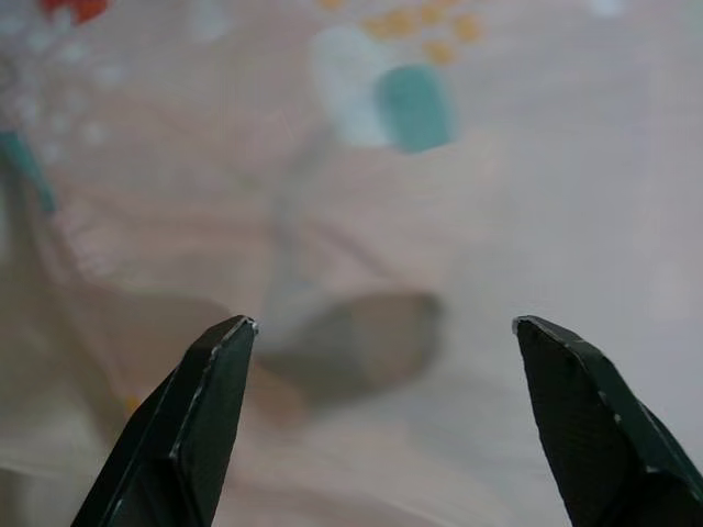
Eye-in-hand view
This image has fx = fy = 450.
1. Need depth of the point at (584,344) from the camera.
0.090 metres
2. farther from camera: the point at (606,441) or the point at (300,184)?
the point at (300,184)
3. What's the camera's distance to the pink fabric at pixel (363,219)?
0.132 metres
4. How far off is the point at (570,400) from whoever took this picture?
0.085 metres
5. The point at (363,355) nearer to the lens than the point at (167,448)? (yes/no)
no
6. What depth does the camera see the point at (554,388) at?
0.092 metres
